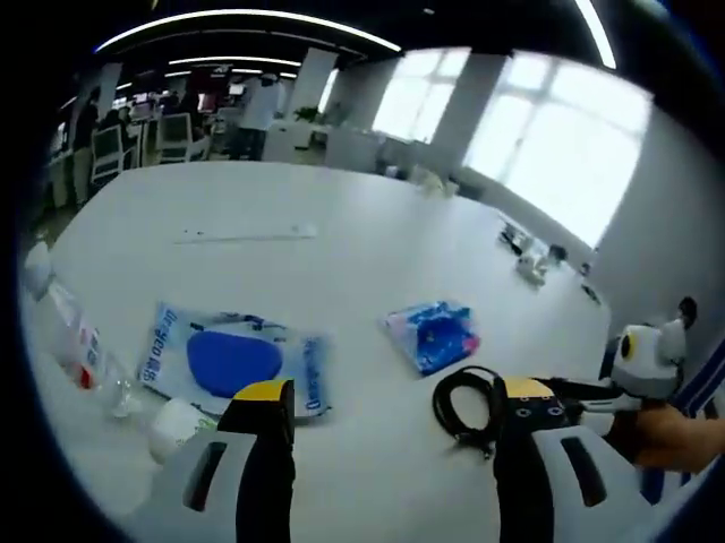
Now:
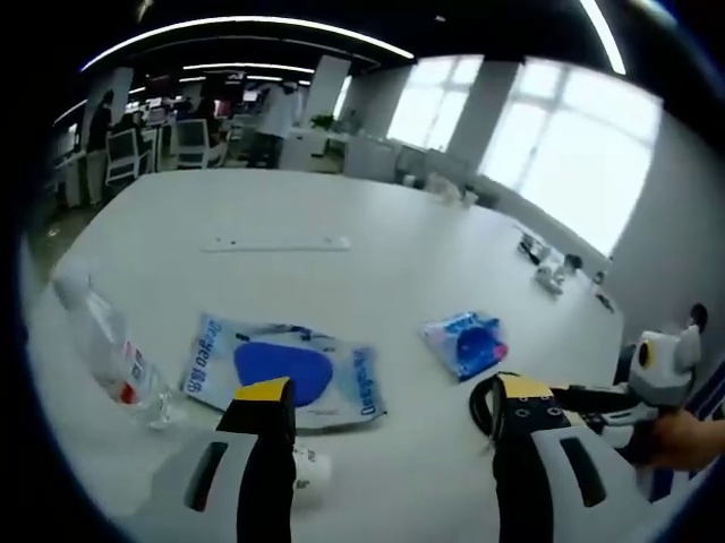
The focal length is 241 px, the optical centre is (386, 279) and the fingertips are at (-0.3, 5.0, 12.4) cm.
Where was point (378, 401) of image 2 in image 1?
[325, 394]
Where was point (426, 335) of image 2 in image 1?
[388, 325]
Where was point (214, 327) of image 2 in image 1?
[170, 316]
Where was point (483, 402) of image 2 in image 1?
[447, 398]
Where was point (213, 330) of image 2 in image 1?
[169, 320]
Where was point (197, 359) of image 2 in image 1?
[153, 348]
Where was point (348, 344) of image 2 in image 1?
[300, 334]
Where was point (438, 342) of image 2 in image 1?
[401, 333]
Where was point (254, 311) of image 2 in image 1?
[211, 300]
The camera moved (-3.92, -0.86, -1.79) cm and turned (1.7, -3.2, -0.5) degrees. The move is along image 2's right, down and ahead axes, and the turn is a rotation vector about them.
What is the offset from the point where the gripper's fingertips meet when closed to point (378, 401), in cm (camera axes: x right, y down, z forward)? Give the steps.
Same point in image 1: (325, 394)
Lens distortion: too large to triangulate
Estimated depth ≈ 21.8 cm
Right of the camera ≈ -0.8 cm
Down from the camera ≈ 12.1 cm
Offset = (right, down, depth) - fingertips = (-0.8, 12.1, 21.8) - (-0.3, 5.0, 12.4) = (-0.5, 7.1, 9.4) cm
Is that point where the fingertips would close? no
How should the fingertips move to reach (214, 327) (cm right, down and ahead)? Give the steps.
Same point in image 1: (170, 316)
Lens distortion: too large to triangulate
Estimated depth ≈ 21.8 cm
Right of the camera ≈ -19.6 cm
Down from the camera ≈ 5.5 cm
Offset = (right, down, depth) - fingertips = (-19.6, 5.5, 21.8) - (-0.3, 5.0, 12.4) = (-19.3, 0.5, 9.4) cm
Is that point where the fingertips would close? no
